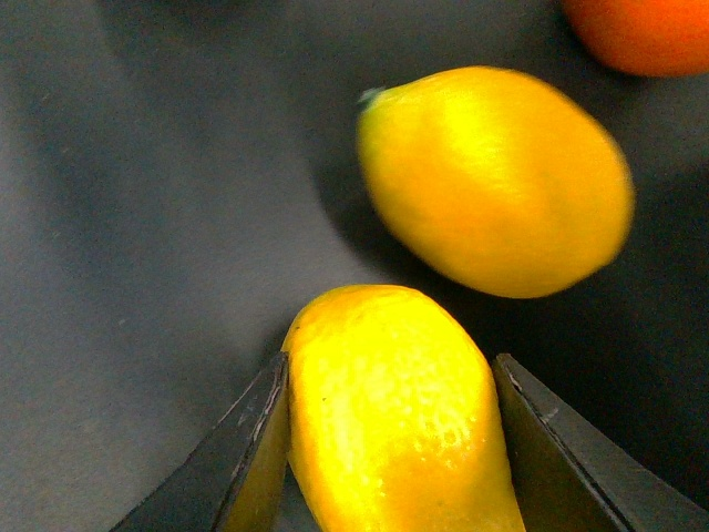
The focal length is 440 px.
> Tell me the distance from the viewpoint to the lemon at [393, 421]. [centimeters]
About 8.4 centimeters from the camera.
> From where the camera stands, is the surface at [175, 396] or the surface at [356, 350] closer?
That's the surface at [356, 350].
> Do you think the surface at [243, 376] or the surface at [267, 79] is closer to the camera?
The surface at [243, 376] is closest.
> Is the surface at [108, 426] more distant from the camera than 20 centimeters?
no
